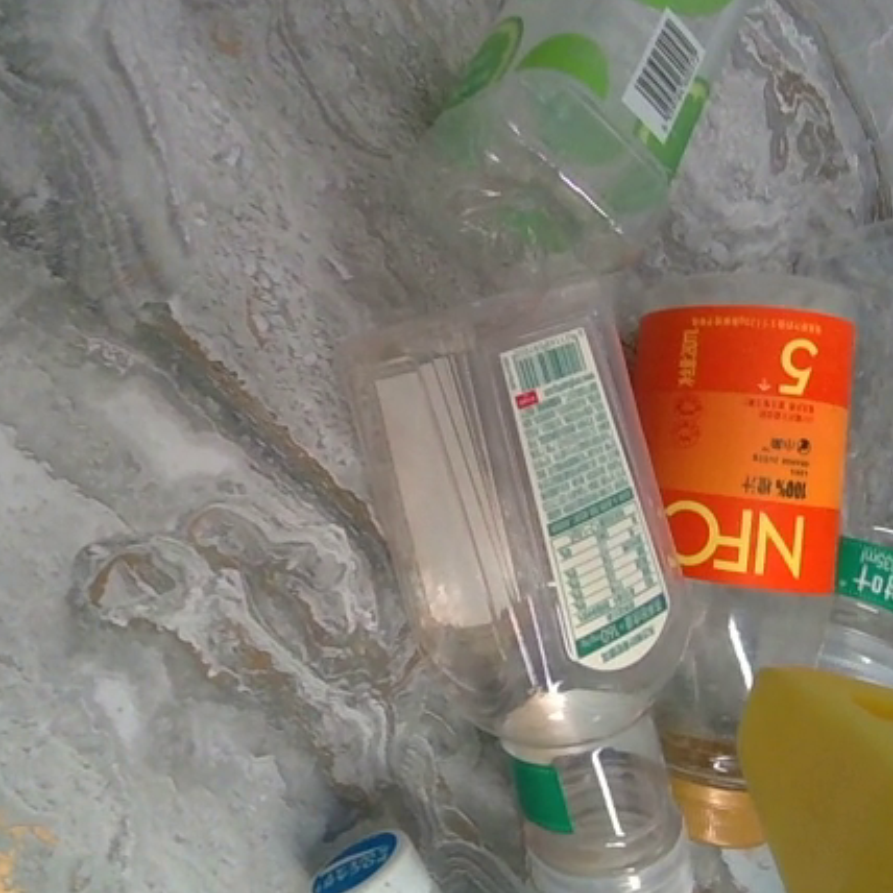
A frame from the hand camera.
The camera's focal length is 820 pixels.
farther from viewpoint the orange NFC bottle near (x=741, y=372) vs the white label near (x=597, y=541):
the orange NFC bottle
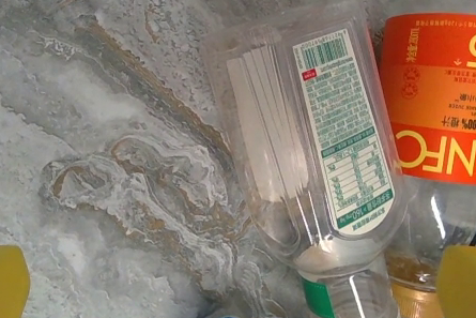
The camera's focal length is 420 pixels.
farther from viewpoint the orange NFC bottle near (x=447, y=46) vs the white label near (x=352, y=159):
the orange NFC bottle
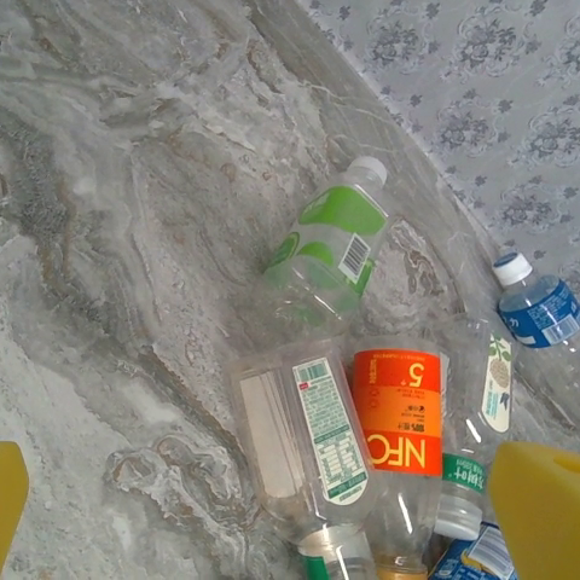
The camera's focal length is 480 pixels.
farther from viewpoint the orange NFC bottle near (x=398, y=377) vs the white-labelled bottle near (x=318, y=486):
the orange NFC bottle
